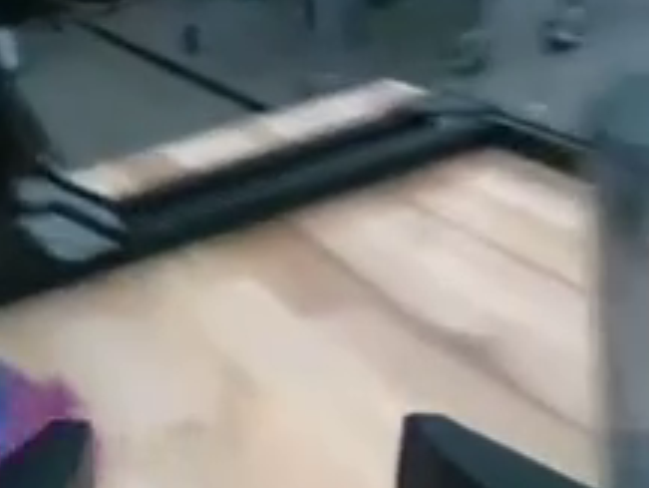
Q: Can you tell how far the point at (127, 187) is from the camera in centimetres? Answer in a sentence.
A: The point at (127, 187) lies at roughly 71.4 cm from the camera.
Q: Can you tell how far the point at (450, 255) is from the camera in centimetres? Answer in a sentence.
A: The point at (450, 255) lies at roughly 59.3 cm from the camera.
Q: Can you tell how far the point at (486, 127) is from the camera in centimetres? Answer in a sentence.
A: The point at (486, 127) lies at roughly 72.2 cm from the camera.
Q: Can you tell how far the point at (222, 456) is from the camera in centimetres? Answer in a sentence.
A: The point at (222, 456) lies at roughly 43.8 cm from the camera.
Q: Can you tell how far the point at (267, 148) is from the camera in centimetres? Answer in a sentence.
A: The point at (267, 148) lies at roughly 74.3 cm from the camera.
